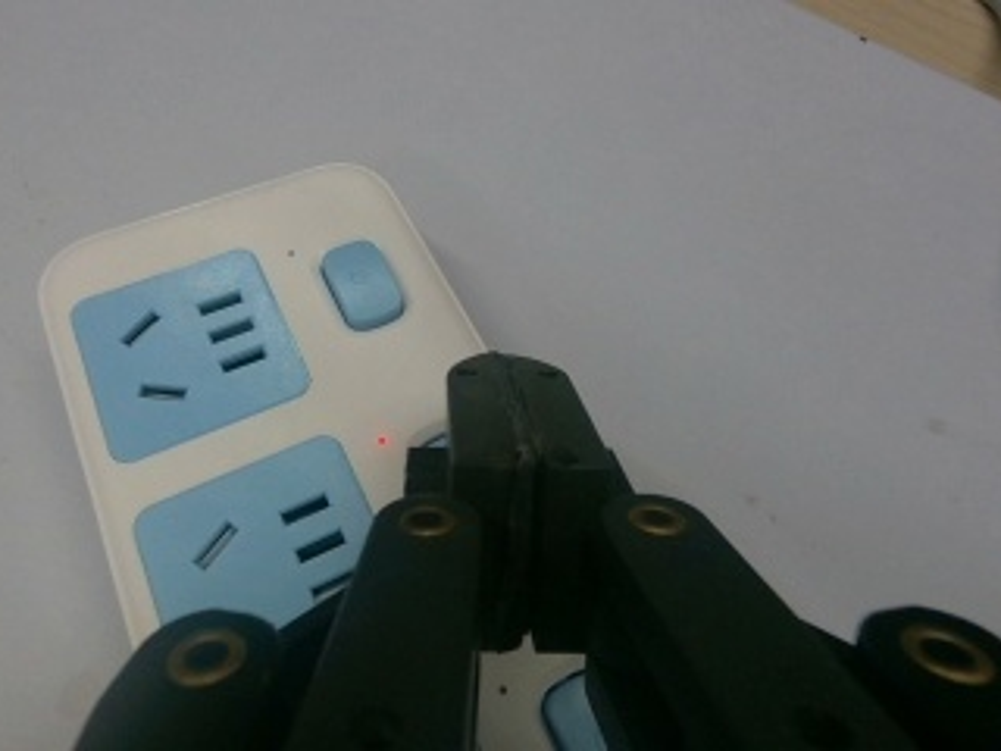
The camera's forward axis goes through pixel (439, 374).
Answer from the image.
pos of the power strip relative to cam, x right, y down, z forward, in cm (-3.2, -0.8, 12.1)
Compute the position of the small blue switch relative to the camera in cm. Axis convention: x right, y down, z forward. (-1.6, -1.9, 12.6)
